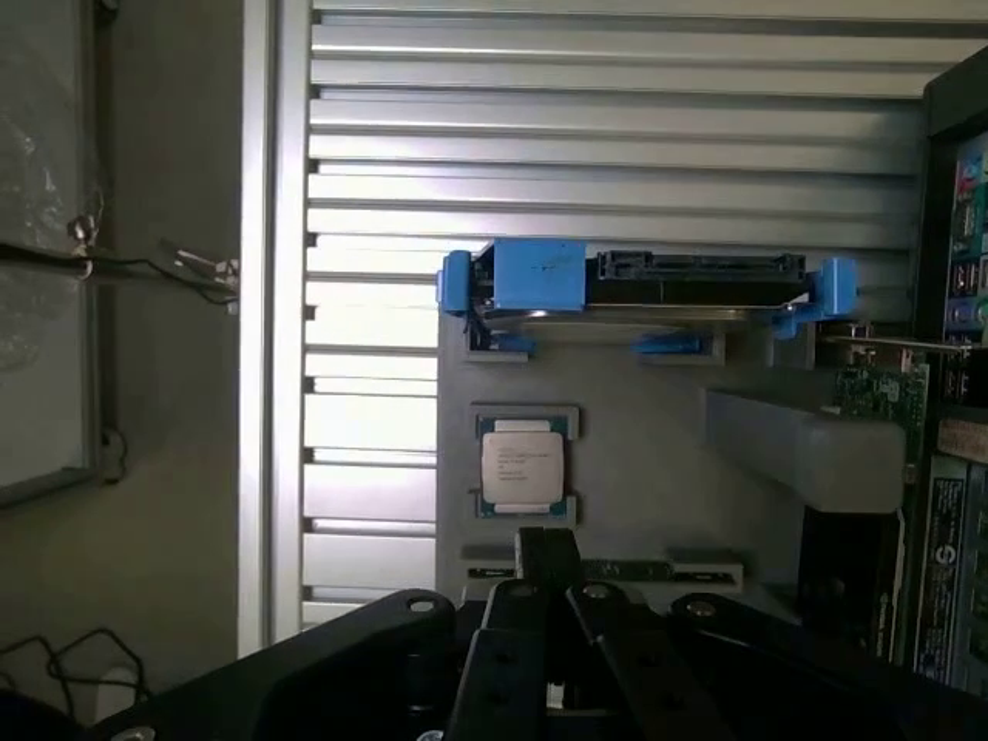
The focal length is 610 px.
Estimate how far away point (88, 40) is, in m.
1.083
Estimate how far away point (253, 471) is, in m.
0.340
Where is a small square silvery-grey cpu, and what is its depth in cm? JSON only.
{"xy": [519, 462], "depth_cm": 31.6}
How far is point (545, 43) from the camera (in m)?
0.327
